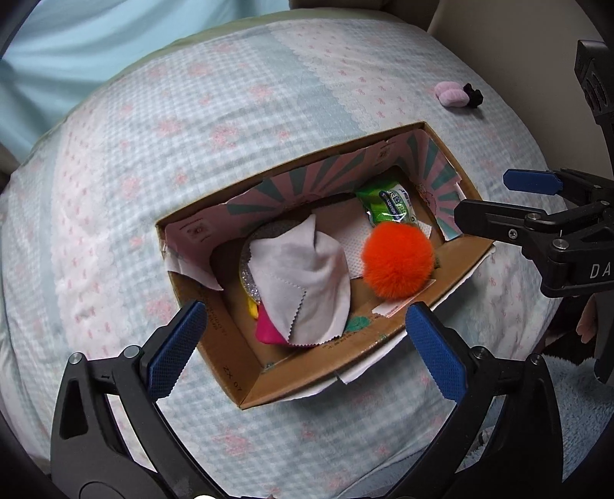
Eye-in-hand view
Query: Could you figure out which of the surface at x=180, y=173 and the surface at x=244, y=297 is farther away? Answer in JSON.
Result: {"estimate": "surface at x=180, y=173"}
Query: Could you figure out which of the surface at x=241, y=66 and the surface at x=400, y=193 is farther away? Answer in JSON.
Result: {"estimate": "surface at x=241, y=66"}
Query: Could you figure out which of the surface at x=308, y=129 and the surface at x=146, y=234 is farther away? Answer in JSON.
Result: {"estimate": "surface at x=308, y=129"}
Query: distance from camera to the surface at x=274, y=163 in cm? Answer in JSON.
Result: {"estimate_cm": 31.1}
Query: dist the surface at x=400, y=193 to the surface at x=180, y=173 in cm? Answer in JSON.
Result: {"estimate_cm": 29.5}
